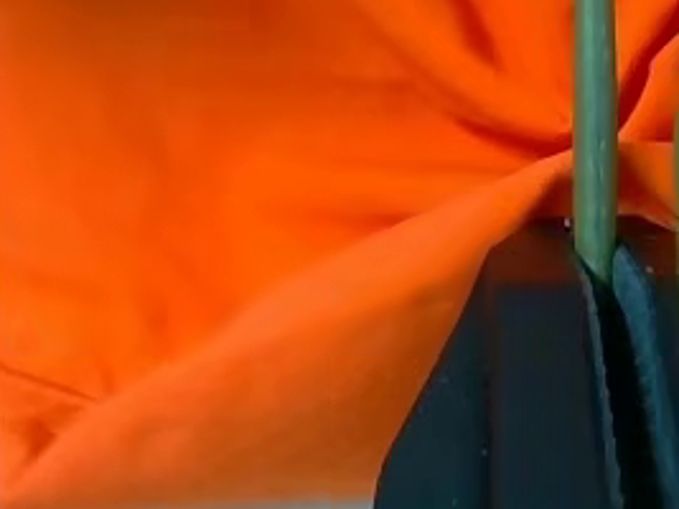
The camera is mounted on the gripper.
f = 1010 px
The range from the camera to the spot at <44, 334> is 6 inches.
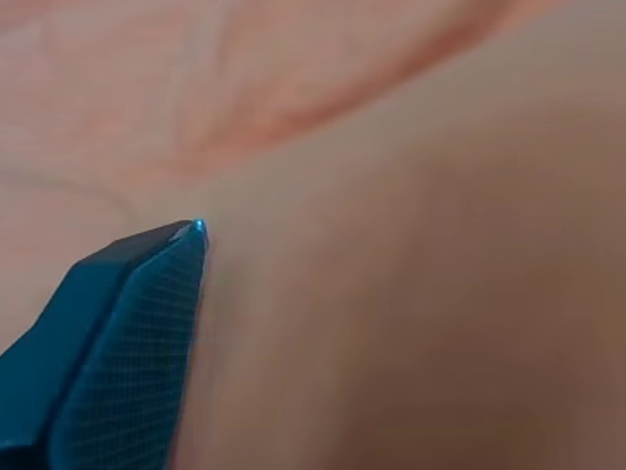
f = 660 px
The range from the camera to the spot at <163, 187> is 6 inches.
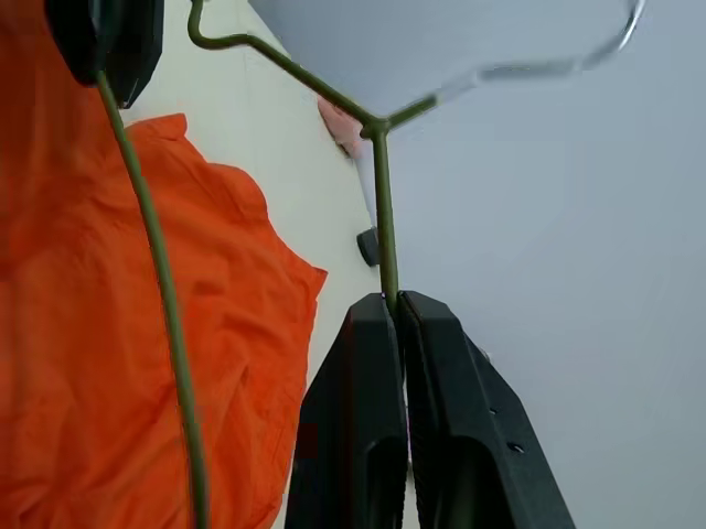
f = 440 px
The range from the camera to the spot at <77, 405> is 8 inches.
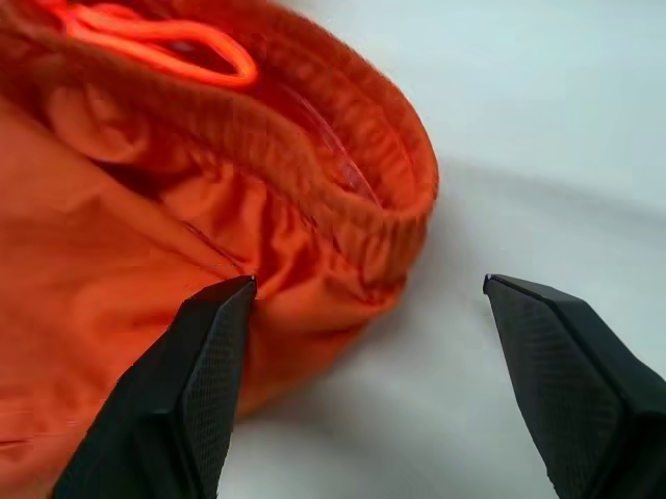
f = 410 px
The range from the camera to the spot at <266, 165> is 4 inches.
